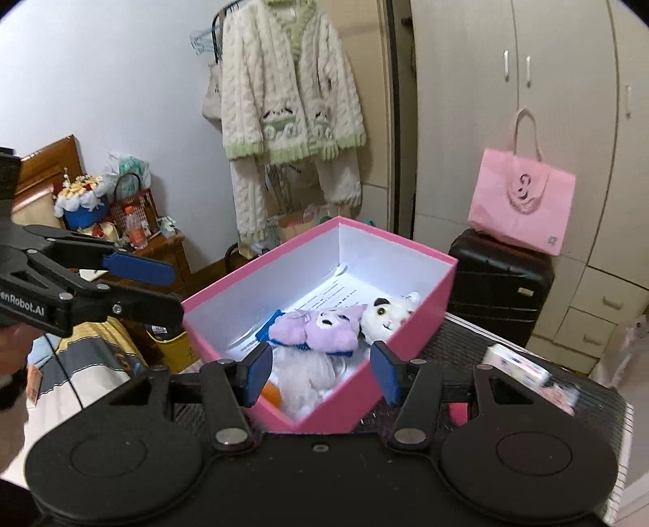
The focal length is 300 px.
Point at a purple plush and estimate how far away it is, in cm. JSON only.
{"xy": [329, 330], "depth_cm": 33.0}
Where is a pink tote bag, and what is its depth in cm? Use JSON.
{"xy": [521, 204], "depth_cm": 73.3}
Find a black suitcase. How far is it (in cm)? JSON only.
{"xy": [501, 286], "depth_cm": 79.8}
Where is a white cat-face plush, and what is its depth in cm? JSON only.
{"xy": [381, 319], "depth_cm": 34.6}
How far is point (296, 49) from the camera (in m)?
0.834
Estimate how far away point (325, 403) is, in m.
0.217
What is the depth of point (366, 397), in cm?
28.4
